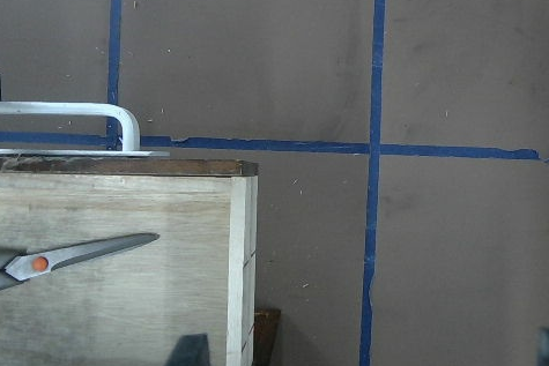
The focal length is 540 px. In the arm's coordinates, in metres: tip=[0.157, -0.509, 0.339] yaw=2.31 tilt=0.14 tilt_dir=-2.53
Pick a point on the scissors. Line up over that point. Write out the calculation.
Scissors: pixel (61, 258)
Going straight down, the gripper lands at: (340, 224)
Gap right in the image ≈ -0.196 m
Gap up in the image ≈ -0.004 m
Image right, in the arm's axes = (cos(yaw), sin(yaw)) = (cos(2.31), sin(2.31)) = (-0.674, 0.739)
Image up, in the arm's axes = (-sin(yaw), cos(yaw)) = (-0.739, -0.674)
Move = gap right · image right + gap up · image up = -0.196 · (-0.674, 0.739) + (-0.004) · (-0.739, -0.674) = (0.135, -0.142) m
Goal = tip + move = (0.157, -0.509) + (0.135, -0.142) = (0.292, -0.651) m
Distance to move = √(0.135² + (-0.142)²) = 0.196 m
Lined up before moving (within 0.02 m)? 0.196 ≥ 0.02, so no
